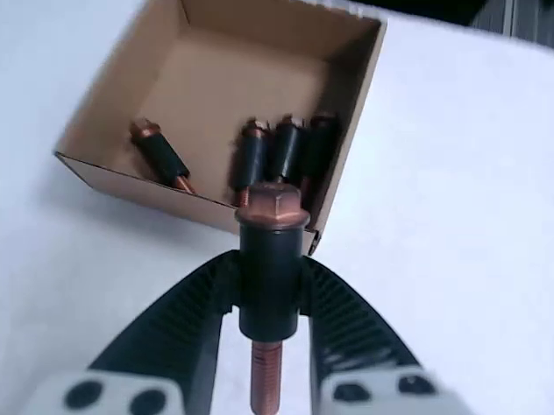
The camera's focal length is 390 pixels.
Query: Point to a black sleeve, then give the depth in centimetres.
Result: (x=268, y=270), 12.2 centimeters
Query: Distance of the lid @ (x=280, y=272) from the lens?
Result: No lid in view, so I can't say.
